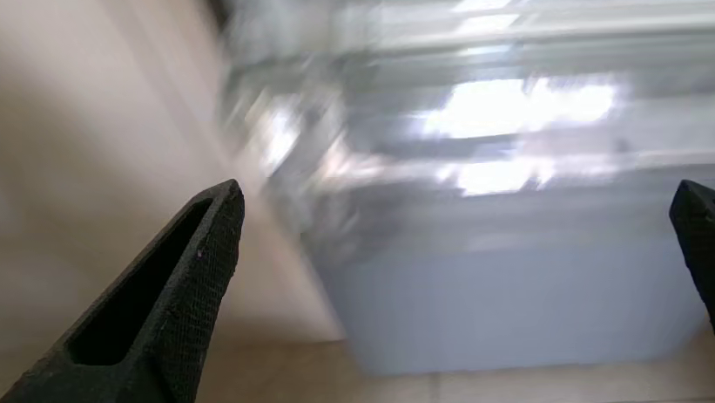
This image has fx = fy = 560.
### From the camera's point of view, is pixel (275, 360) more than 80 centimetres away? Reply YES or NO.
YES

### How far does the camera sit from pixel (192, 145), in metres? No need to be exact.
0.66

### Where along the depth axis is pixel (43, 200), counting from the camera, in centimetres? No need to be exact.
75

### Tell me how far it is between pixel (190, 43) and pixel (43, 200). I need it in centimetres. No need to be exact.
35

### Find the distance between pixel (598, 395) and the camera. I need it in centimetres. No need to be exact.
104

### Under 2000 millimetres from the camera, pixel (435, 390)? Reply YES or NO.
YES

